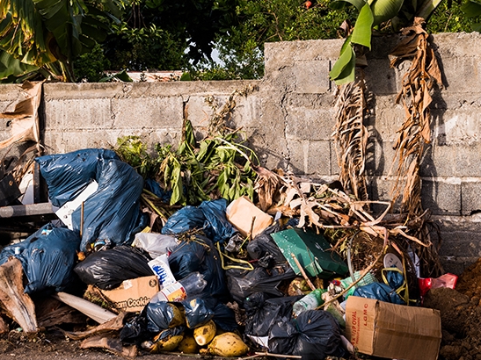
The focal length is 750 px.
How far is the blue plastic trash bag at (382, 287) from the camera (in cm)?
449.6
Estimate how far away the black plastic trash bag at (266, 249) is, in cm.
491.4
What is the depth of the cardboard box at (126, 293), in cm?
474.6
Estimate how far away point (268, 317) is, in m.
4.418
